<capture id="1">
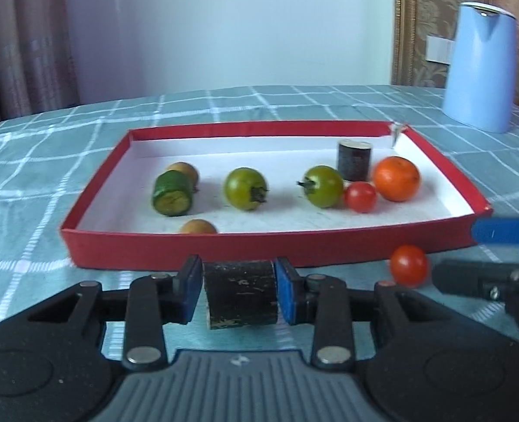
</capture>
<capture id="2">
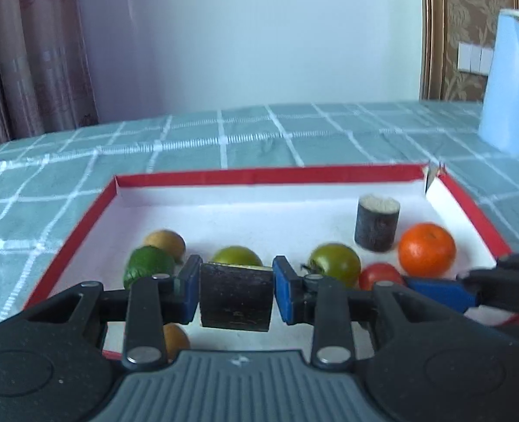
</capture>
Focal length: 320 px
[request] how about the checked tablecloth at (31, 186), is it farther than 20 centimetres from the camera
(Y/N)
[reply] Y
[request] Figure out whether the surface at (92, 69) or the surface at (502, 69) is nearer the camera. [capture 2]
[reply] the surface at (502, 69)
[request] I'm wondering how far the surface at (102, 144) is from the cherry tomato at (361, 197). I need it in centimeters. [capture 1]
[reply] around 32.7 centimetres
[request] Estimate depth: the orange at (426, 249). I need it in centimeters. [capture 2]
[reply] around 20.1 centimetres
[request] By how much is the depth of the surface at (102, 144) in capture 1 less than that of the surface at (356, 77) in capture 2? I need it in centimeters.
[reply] 61.2 centimetres
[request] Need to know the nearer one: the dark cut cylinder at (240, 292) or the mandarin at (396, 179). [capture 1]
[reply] the dark cut cylinder
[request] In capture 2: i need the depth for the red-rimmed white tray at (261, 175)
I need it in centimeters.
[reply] around 29.6 centimetres
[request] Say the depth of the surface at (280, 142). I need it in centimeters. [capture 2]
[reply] around 43.7 centimetres
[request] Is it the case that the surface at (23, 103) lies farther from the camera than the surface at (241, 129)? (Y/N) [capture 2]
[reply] Y
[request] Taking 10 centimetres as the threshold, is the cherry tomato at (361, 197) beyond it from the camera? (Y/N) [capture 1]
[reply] Y
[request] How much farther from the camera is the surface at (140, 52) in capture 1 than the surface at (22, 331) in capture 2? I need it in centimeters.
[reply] 100.0 centimetres
